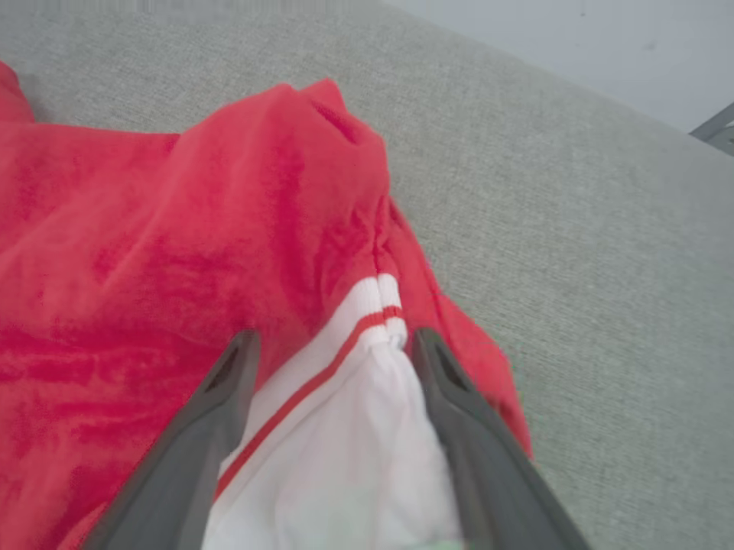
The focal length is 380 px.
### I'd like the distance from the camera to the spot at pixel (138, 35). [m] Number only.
0.180

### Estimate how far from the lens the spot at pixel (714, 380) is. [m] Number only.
0.191

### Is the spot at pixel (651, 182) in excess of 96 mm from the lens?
Yes

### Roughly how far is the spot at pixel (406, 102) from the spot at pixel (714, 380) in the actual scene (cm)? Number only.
20.3

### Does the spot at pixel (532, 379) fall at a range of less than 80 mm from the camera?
No

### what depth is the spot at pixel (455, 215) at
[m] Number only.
0.183

